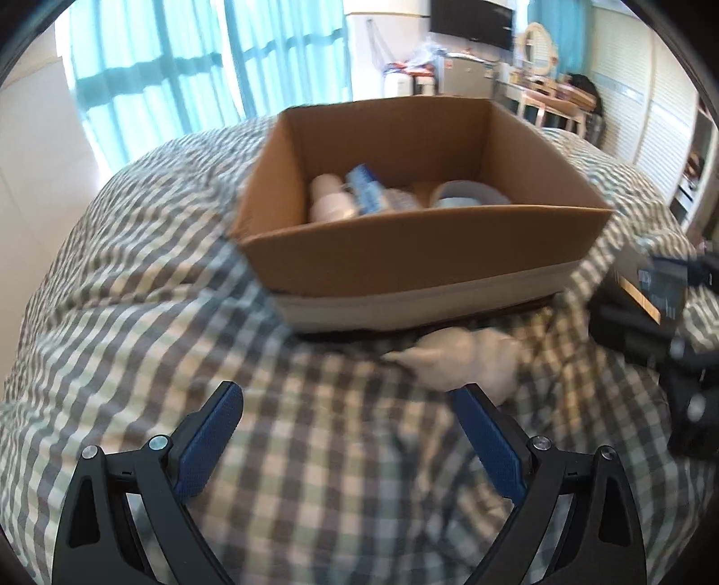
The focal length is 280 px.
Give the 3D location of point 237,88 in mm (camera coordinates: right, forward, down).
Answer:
(-859, 1496, -1691)

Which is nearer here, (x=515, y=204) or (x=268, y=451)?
(x=268, y=451)

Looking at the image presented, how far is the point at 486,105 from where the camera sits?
0.196 metres

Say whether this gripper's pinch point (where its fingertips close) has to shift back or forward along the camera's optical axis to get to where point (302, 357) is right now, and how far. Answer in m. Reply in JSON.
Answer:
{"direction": "forward", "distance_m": 0.029}

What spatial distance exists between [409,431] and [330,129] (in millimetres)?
255

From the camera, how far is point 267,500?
9.3 centimetres

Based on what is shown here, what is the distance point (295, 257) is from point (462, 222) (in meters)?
0.072

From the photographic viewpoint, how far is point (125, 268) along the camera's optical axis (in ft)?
0.496

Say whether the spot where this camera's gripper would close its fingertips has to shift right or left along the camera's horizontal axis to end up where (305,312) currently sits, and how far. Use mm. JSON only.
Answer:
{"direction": "left", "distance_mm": 23}

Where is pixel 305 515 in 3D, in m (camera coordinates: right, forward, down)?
(-0.019, 0.093, 0.089)

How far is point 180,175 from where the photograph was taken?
0.307m

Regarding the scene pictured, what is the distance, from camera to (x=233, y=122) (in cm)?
155.2

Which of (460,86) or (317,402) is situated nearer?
(317,402)

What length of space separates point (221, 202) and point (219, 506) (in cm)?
30.6

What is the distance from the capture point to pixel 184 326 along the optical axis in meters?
0.136

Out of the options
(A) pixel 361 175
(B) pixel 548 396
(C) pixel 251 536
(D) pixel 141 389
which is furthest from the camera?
(A) pixel 361 175

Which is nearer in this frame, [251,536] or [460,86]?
[251,536]

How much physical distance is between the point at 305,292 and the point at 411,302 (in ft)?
0.185

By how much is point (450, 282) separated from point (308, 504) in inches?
4.96

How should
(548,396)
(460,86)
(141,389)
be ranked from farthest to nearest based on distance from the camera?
1. (460,86)
2. (548,396)
3. (141,389)

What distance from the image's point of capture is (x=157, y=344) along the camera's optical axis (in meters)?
0.117

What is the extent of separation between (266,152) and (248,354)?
12.9cm

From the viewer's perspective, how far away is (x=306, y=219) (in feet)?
0.834

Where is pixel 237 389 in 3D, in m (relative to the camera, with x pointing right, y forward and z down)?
(-0.046, 0.103, 0.033)

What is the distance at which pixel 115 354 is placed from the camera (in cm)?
10.4

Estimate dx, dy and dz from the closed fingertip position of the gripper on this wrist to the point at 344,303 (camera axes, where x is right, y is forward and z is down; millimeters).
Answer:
(-2, 11, -37)

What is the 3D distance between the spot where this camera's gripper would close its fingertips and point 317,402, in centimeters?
3.0
